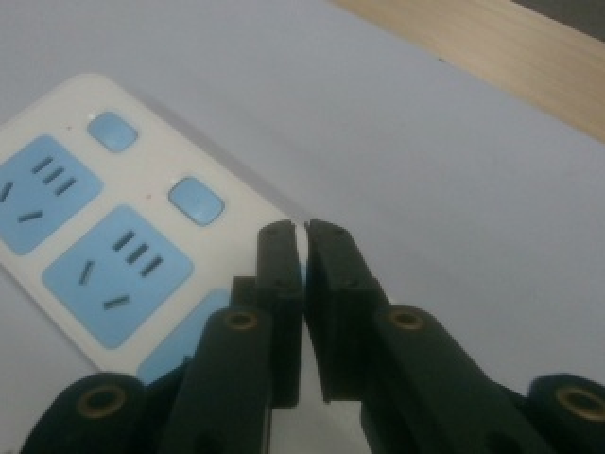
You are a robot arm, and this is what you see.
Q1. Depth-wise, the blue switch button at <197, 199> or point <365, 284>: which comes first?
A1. point <365, 284>

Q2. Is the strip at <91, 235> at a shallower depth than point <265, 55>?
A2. Yes.

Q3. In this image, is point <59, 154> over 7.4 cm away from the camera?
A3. Yes.

